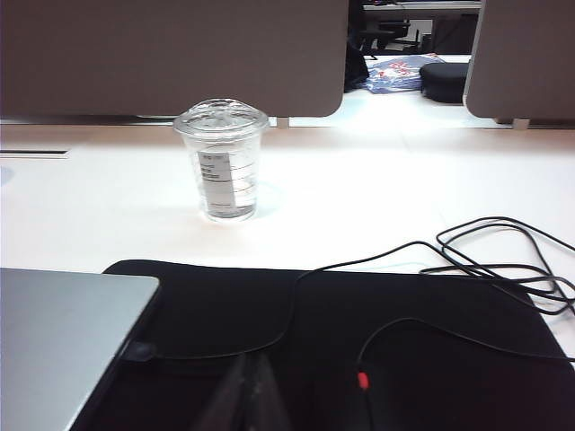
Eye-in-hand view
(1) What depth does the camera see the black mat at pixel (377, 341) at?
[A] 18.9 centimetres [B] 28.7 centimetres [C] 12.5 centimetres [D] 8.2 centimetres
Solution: [B] 28.7 centimetres
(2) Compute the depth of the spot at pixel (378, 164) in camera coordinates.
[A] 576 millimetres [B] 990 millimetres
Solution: [A] 576 millimetres
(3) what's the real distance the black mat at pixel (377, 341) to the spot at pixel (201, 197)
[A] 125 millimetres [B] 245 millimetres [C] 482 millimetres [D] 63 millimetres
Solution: [B] 245 millimetres
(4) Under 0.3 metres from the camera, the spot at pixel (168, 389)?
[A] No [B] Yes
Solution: [B] Yes
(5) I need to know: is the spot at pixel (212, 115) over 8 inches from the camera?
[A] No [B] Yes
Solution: [B] Yes
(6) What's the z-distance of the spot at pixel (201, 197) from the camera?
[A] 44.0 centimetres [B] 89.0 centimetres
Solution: [A] 44.0 centimetres
